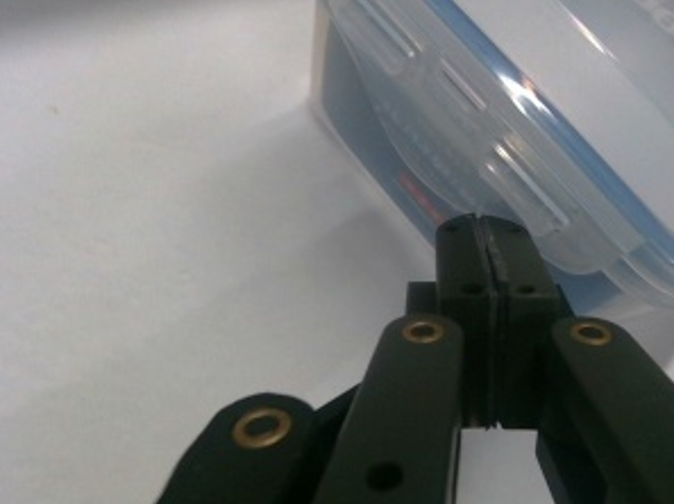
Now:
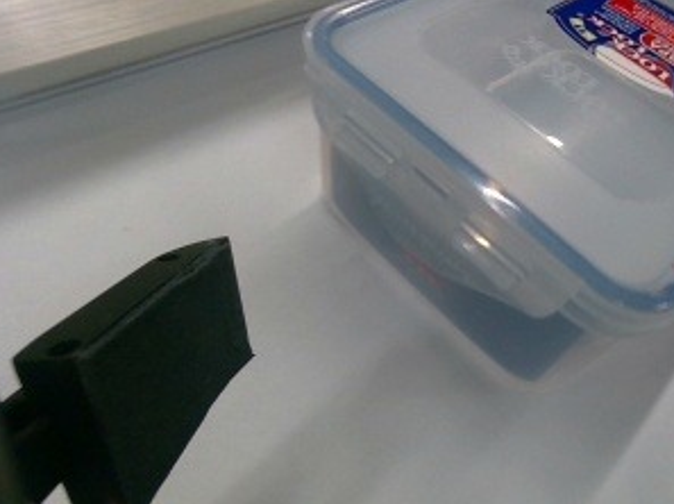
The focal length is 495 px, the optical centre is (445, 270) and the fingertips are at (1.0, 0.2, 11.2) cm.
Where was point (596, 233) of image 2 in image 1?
[656, 180]
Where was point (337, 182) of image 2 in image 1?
[330, 82]
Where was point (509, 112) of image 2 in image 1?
[562, 8]
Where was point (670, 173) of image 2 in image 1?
out of view
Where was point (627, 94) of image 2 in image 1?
out of view
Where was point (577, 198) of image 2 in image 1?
[639, 133]
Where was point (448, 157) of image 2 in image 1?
[486, 55]
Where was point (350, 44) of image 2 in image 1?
out of view
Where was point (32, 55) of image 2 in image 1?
out of view
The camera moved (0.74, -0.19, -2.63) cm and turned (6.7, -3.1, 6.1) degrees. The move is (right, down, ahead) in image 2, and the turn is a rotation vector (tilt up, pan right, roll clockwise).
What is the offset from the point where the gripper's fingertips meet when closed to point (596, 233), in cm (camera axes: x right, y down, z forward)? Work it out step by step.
Match in image 1: (656, 180)
Lens distortion: small
Without the rotation = (656, 180) rotated by (-6.7, 3.1, -6.1) degrees = (677, 214)
Parallax in x = 677 - 596 = 81 px
Pixels from centre = 677 - 445 = 232 px
Depth = (focal length * move right - pixels from centre * move ahead) / parallax = (495 * 0.74 - 232 * (-2.63)) / 81 = (366.3 - (-610.16)) / 81 = 976.46 / 81 = 12.1 cm
Right of the camera = (x - centre x) * depth / focal length = (596 - 445) * 12.1 / 495 = 3.7 cm
Down from the camera = (y - centre y) * depth / focal length = (233 - 270) * 12.1 / 495 = -0.9 cm
From the fingertips = (right, down, depth) - fingertips = (3.7, -0.9, 12.1) - (1.0, 0.2, 11.2) = (2.7, -1.1, 0.9) cm
If I closed now, would that point be between the fingertips? maybe
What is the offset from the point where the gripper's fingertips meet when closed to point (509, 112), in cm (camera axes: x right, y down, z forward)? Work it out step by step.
Match in image 1: (562, 8)
Lens distortion: small
Without the rotation = (562, 8) rotated by (-6.7, 3.1, -6.1) degrees = (559, 64)
Parallax in x = 559 - 509 = 50 px
Pixels from centre = 559 - 445 = 114 px
Depth = (focal length * move right - pixels from centre * move ahead) / parallax = (495 * 0.74 - 114 * (-2.63)) / 50 = (366.3 - (-299.82)) / 50 = 666.12 / 50 = 13.3 cm
Right of the camera = (x - centre x) * depth / focal length = (509 - 445) * 13.3 / 495 = 1.7 cm
Down from the camera = (y - centre y) * depth / focal length = (112 - 270) * 13.3 / 495 = -4.2 cm
From the fingertips = (right, down, depth) - fingertips = (1.7, -4.2, 13.3) - (1.0, 0.2, 11.2) = (0.7, -4.4, 2.1) cm
If I closed now, would that point be between the fingertips? no
